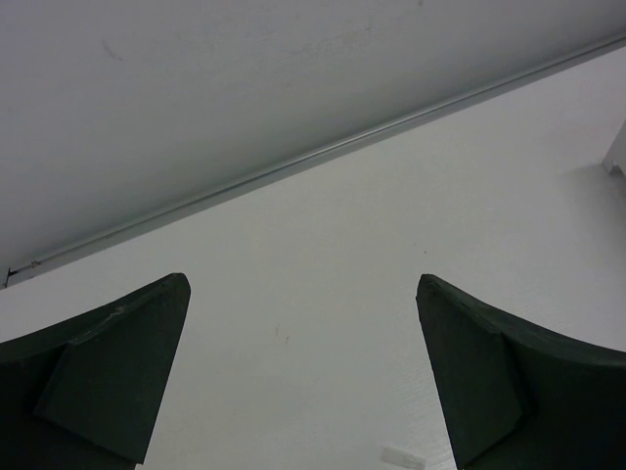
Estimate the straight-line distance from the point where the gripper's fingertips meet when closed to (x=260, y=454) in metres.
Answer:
0.25

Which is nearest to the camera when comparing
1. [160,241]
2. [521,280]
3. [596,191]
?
[521,280]

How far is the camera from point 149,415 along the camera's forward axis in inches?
4.57

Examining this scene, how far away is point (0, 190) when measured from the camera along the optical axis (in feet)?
1.61

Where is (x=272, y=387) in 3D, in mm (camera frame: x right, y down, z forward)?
(-41, 141, 366)

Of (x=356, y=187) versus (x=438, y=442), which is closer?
(x=438, y=442)

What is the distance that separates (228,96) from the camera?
0.51m

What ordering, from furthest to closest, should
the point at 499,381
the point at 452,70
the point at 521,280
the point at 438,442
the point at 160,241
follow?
1. the point at 452,70
2. the point at 160,241
3. the point at 521,280
4. the point at 438,442
5. the point at 499,381

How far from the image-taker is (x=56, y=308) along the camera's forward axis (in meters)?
0.47

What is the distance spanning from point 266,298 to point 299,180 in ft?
0.61

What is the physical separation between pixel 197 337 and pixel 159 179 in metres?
0.26

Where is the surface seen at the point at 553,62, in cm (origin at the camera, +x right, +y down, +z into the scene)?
(39.2, -29.3, 62.3)

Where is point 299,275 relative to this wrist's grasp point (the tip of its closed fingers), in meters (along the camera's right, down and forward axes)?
(-0.012, 0.024, 0.289)

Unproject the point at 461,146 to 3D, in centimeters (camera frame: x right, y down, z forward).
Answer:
(19.9, -12.8, 52.0)

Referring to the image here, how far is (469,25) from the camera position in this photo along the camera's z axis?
0.55 metres

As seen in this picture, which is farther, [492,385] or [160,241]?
[160,241]

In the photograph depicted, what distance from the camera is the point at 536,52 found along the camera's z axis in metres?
0.62

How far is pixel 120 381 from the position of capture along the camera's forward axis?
0.326 feet

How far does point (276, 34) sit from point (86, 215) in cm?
37.1

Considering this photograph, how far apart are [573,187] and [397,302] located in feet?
0.84

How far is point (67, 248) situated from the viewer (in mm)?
560

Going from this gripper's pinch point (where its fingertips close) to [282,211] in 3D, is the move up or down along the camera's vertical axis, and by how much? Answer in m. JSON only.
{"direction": "up", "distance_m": 0.053}

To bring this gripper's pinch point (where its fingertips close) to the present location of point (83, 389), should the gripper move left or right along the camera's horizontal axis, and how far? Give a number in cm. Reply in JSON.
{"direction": "left", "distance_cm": 4.6}

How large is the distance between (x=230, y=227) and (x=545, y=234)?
0.37 m

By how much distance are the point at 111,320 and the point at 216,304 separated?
34.9 cm

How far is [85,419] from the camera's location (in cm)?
8.4
